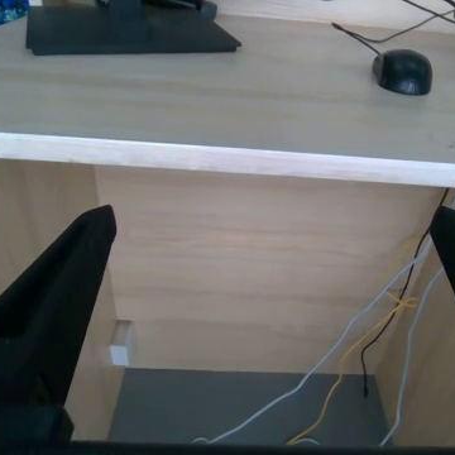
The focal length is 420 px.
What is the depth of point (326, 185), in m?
0.84
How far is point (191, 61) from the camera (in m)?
0.44
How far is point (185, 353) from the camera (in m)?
1.19
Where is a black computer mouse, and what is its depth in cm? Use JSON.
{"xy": [402, 67], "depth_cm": 40.9}
